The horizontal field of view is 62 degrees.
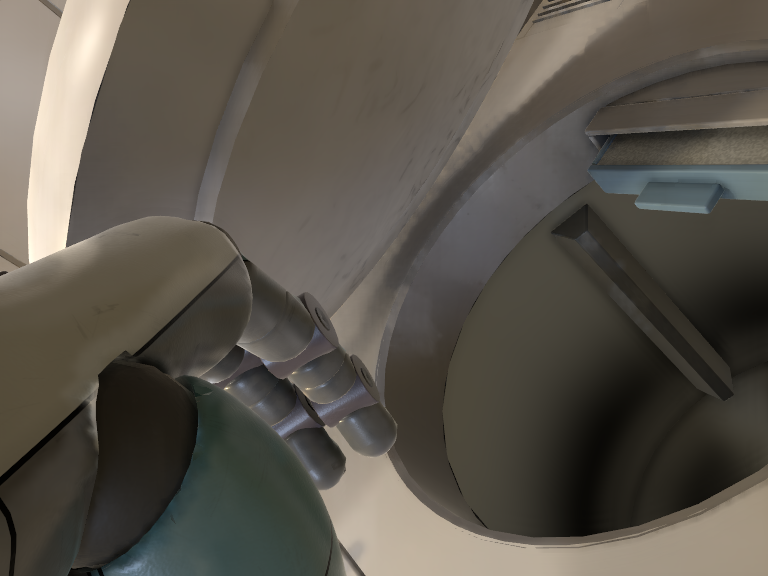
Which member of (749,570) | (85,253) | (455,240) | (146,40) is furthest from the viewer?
(455,240)

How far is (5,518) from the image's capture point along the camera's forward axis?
0.069 m

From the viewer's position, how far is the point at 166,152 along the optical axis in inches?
8.48

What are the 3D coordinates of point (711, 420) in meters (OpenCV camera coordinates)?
(0.408, 0.165, 0.796)

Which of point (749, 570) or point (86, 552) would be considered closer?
point (86, 552)

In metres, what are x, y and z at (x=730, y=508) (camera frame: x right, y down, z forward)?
(0.142, 0.091, 0.262)

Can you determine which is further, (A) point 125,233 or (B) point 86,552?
(A) point 125,233

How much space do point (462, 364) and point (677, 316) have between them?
26.6cm

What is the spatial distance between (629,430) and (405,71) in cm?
61.1

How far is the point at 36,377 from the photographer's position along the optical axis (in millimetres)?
81

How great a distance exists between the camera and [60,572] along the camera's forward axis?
79 mm

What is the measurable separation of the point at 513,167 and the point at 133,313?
1.665ft

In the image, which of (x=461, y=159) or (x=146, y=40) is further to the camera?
(x=461, y=159)

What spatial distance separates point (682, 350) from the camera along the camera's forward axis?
72.1 cm

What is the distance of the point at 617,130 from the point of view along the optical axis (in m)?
0.496

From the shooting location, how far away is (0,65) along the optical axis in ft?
1.786

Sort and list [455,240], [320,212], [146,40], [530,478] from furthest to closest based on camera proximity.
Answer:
[530,478] > [455,240] > [320,212] > [146,40]

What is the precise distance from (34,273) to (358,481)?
376mm

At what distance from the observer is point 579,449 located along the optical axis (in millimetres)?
749

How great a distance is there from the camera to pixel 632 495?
2.641 feet

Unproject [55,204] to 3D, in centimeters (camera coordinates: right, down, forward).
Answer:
(-9.9, -2.5, 19.3)

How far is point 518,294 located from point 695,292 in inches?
8.36
